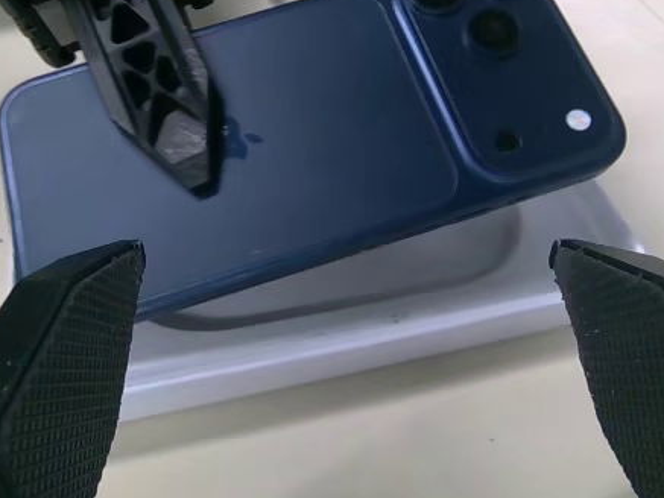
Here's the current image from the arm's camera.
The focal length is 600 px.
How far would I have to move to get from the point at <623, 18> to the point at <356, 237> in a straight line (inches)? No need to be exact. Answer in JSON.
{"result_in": 9}
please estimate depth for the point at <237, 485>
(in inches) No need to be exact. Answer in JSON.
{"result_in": 6}
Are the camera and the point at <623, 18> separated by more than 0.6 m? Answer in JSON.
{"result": false}
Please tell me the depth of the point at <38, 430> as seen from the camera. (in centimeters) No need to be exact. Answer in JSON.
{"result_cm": 6}
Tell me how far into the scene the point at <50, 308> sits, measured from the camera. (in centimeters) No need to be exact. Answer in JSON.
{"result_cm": 7}
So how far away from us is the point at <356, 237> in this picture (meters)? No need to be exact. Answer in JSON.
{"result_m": 0.15}
